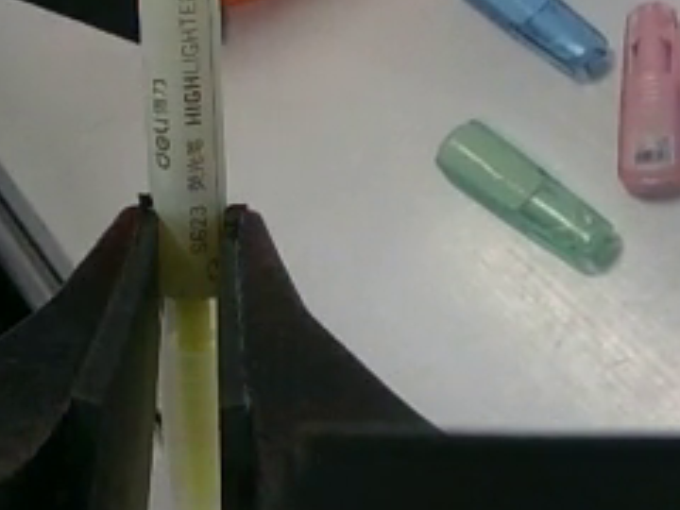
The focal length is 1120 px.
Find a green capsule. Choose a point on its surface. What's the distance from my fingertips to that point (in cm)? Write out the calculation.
Where the fingertips would meet: pixel (190, 236), depth ≈ 14.9 cm
Green capsule: pixel (477, 157), depth ≈ 46.6 cm
Forward = object depth − fingertip depth = 46.6 − 14.9 = 31.7 cm
Right of the fingertips ≈ 10.7 cm
Down from the fingertips ≈ 0.8 cm
Total distance = √(forward² + right² + down²) = √(31.7² + 10.7² + 0.8²) = 33.5 cm
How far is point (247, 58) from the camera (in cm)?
57.3
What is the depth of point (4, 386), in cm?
8.6
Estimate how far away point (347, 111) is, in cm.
52.5
